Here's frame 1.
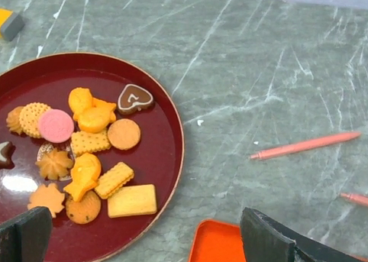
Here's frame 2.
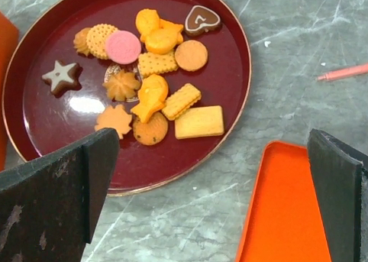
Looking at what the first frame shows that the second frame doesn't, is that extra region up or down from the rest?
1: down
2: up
2
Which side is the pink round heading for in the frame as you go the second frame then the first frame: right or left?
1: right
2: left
2
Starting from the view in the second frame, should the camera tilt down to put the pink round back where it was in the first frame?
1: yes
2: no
2
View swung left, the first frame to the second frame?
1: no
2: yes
2
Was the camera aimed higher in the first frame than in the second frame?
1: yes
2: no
1
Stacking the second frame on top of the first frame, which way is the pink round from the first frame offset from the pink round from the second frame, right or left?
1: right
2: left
2
